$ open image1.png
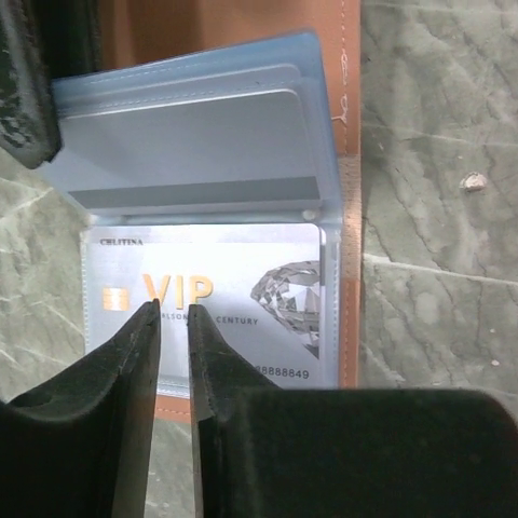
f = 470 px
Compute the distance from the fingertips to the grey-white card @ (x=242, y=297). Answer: 1.0 inches
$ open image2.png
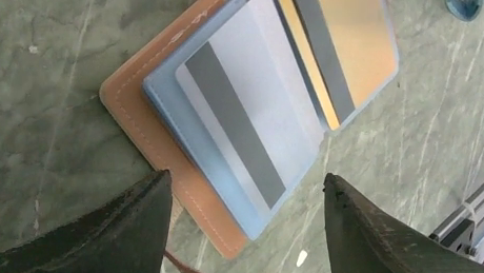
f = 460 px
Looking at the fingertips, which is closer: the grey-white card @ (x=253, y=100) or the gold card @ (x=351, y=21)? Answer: The grey-white card
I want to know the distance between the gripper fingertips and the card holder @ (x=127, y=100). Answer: 1.9 inches
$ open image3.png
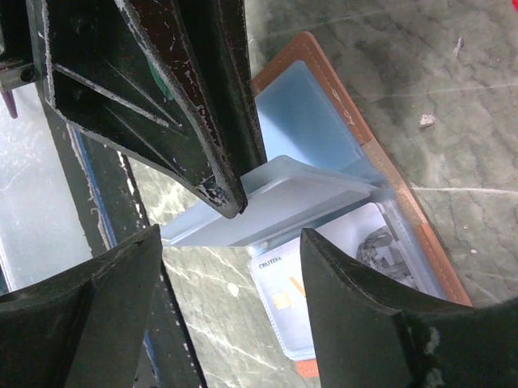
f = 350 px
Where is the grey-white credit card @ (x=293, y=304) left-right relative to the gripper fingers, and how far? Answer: 1.3 inches right
